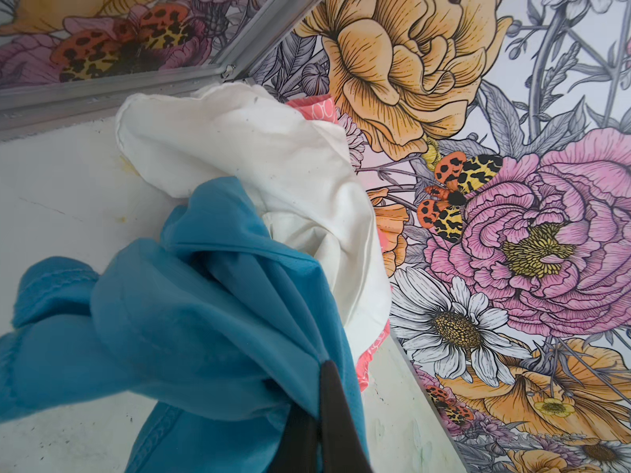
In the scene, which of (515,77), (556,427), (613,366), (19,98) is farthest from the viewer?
(556,427)

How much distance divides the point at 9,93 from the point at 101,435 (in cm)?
29.8

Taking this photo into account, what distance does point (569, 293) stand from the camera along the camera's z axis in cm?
43.6

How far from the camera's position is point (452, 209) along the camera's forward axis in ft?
1.465

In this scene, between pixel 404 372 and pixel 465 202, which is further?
pixel 404 372

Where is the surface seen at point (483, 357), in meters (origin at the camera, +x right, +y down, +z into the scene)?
(0.365, 0.245, 0.579)

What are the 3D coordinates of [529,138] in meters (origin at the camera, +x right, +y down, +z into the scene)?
(0.294, -0.126, 0.354)

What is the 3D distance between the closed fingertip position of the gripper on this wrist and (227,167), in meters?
0.187

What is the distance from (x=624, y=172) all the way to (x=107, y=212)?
598mm

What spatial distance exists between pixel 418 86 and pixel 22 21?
41.5 cm

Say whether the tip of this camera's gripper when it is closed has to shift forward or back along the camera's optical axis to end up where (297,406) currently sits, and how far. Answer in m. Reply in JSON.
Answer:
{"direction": "back", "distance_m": 0.023}

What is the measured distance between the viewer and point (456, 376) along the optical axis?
64.2 centimetres

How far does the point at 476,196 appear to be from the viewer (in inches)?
16.58

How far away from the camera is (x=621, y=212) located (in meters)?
0.354

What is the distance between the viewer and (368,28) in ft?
1.204

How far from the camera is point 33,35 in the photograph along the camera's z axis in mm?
212

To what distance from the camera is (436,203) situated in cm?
45.3

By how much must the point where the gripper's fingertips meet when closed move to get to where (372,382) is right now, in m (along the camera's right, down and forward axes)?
(0.106, 0.207, 0.409)

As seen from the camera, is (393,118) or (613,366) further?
(613,366)

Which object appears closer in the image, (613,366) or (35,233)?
(35,233)

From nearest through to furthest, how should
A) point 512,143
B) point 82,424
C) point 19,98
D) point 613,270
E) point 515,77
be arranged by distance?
point 82,424
point 19,98
point 515,77
point 512,143
point 613,270

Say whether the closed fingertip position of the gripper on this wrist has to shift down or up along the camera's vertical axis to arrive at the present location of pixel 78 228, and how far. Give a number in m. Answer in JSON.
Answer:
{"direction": "up", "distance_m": 0.055}

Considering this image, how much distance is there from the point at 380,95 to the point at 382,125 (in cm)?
4.2

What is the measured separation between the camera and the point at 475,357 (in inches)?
23.14

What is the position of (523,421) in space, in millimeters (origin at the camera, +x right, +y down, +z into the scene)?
(487, 403, 624)

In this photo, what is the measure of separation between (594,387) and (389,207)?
0.504 m

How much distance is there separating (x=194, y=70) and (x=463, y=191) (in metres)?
0.464
